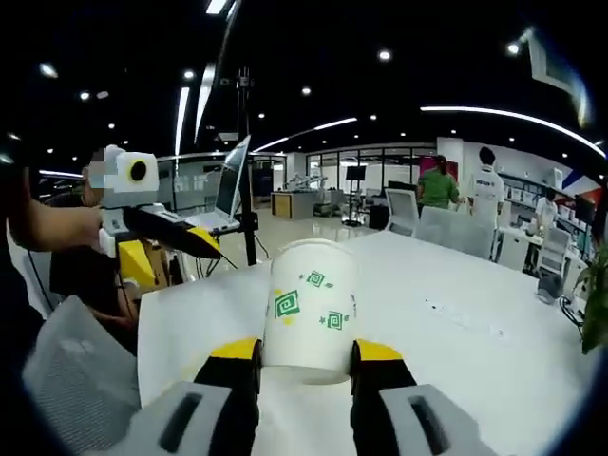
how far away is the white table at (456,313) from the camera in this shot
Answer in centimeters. The white table at (456,313) sits about 35.7 centimeters away.
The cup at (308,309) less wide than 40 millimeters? no
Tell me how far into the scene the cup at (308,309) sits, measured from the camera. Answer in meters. Looks like 0.100 meters.
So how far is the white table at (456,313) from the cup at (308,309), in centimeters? I'd say 46.2 centimeters.
